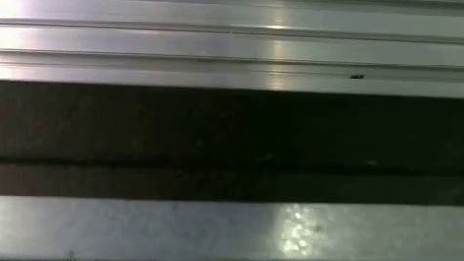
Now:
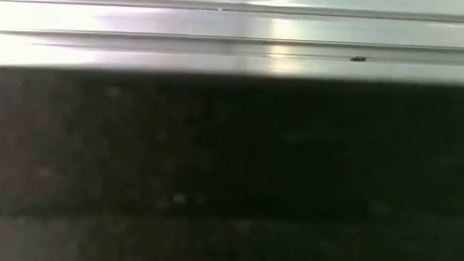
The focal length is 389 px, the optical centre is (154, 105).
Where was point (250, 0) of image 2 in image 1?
[254, 24]
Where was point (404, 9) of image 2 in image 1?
[400, 31]
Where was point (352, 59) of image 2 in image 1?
[351, 77]
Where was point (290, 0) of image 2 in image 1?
[294, 24]
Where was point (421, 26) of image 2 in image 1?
[417, 47]
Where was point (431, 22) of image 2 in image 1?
[426, 44]
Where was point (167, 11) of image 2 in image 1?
[180, 35]
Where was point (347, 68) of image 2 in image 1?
[349, 87]
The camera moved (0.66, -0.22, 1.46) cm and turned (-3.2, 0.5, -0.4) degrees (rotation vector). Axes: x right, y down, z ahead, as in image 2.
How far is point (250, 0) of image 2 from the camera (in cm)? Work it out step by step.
Same point in image 1: (254, 24)
Lens distortion: small
With the camera's turn undone = (254, 24) rotated by (3.2, -0.5, 0.4) degrees = (252, 2)
Shift in x = 252 - 250 = 2 px, too small to triangulate
Depth by eye ≈ 20.3 cm
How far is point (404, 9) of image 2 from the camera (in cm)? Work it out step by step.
Same point in image 1: (400, 31)
Lens distortion: small
With the camera's turn undone = (400, 31) rotated by (3.2, -0.5, 0.4) degrees = (399, 10)
Shift in x = 399 - 404 = -5 px, too small to triangulate
Depth by eye ≈ 20.7 cm
